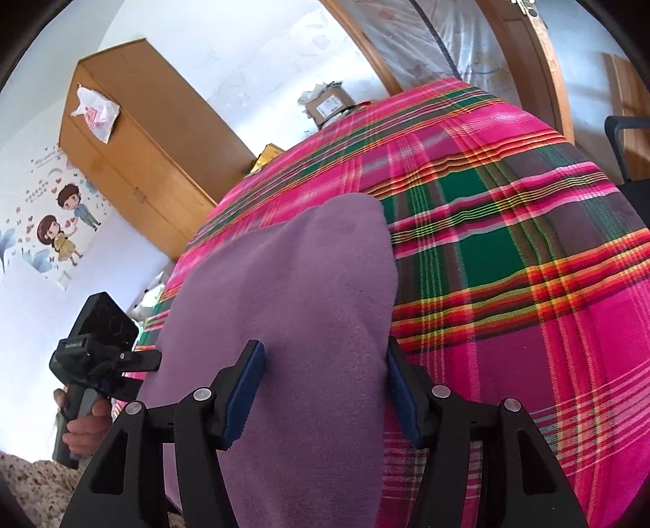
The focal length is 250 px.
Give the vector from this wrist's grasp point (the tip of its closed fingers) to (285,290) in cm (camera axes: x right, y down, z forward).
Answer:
(-2.4, -3.0, 1.9)

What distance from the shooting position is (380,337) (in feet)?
0.358

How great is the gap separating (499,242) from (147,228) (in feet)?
6.174

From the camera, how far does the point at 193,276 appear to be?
0.224m

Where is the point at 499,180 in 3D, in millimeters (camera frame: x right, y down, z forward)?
(132, -74, 144)

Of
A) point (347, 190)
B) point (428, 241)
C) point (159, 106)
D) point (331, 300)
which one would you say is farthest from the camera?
point (159, 106)

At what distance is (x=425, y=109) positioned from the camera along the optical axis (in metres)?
0.301

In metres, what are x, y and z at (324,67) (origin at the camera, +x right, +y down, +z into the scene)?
(0.002, -1.110, 0.967)

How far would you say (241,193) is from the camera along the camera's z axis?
59.8 cm

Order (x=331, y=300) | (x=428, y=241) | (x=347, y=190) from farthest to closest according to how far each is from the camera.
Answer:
(x=347, y=190), (x=428, y=241), (x=331, y=300)

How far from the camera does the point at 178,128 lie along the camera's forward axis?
1.012 metres

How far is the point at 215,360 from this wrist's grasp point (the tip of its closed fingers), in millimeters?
71

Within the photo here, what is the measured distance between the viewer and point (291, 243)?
17.7cm

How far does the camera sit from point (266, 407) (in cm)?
10.7

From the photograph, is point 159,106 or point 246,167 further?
point 246,167

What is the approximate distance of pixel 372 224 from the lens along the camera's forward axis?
0.162 metres

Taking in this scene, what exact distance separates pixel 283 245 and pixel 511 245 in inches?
5.95

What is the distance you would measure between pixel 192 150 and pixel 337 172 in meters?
1.193

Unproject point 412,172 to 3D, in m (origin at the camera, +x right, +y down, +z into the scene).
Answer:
(0.084, -0.102, 0.214)

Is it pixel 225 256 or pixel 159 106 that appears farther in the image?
pixel 159 106

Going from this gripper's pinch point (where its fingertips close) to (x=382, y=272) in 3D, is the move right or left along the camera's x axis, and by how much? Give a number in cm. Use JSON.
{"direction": "right", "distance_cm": 3.0}

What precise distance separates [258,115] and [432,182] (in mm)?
1490

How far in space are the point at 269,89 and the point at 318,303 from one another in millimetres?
1501

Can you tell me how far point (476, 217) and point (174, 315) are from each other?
0.255 m

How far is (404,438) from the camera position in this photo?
9.2 centimetres

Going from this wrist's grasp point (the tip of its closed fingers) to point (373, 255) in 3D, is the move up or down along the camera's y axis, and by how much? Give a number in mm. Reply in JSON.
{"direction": "up", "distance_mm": 50}

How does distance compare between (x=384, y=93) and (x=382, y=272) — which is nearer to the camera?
(x=382, y=272)
